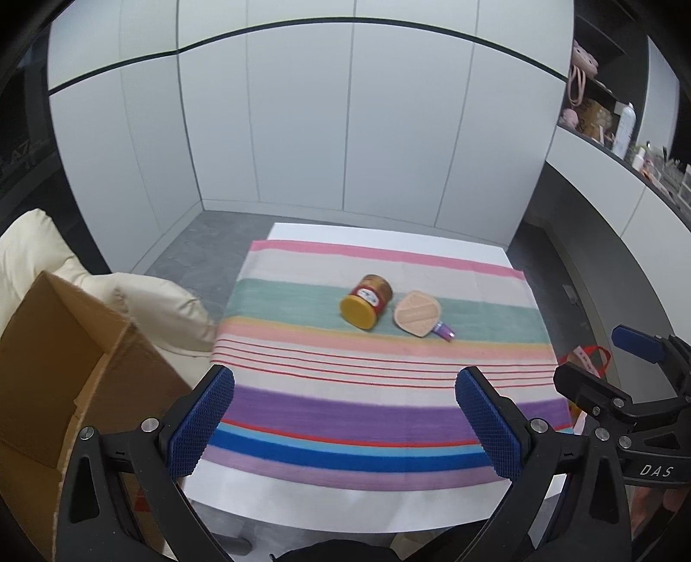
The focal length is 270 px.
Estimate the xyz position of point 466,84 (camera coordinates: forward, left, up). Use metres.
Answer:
(0.720, -0.482, 0.817)

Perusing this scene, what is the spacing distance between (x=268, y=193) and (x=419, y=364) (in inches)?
49.37

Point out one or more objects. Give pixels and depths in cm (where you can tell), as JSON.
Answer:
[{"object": "cardboard box", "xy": [65, 368]}, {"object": "tipped jar", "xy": [366, 301], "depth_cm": 35.5}]

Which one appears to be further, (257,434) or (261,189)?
(261,189)

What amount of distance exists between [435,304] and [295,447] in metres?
0.267

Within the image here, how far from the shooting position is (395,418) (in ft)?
0.987

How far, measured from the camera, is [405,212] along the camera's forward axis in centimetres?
123.9

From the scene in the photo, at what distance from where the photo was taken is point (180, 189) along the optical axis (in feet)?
3.930

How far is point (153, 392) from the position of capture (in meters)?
0.212

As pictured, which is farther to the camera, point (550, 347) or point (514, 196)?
point (514, 196)

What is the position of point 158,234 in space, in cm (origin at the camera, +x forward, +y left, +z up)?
(112.3, 97.5, 30.6)

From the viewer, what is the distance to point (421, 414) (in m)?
0.304

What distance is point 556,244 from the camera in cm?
140.6

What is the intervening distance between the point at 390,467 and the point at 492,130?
119.2 centimetres

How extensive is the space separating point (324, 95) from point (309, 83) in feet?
0.291

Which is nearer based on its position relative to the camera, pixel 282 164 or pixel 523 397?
pixel 523 397

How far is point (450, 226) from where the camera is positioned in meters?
1.233

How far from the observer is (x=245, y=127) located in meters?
1.039
